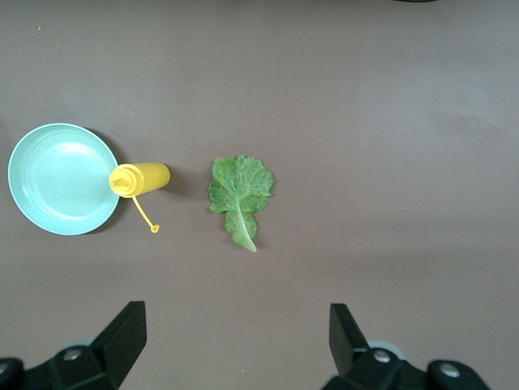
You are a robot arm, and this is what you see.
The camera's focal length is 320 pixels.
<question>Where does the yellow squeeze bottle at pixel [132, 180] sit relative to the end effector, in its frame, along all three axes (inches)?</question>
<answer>left 6.4; up 2.0; forward 10.6</answer>
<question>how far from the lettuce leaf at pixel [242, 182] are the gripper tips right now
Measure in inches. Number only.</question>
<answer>16.0</answer>
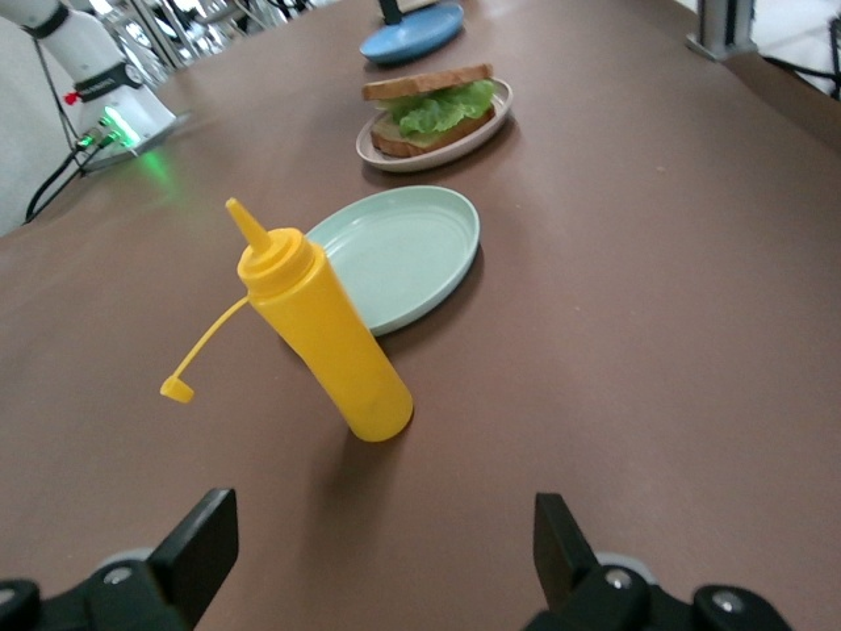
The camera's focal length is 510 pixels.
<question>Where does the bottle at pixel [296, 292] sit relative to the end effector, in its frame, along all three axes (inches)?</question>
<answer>left 2.0; up 2.4; forward 3.6</answer>
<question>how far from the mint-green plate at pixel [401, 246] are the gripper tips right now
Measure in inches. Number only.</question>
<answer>13.4</answer>
